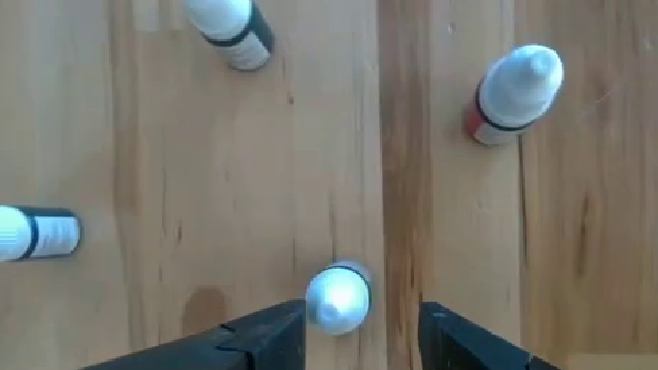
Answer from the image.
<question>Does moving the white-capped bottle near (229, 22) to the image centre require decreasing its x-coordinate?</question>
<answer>no</answer>
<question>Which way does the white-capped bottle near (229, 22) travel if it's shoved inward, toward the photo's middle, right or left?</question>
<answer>right</answer>
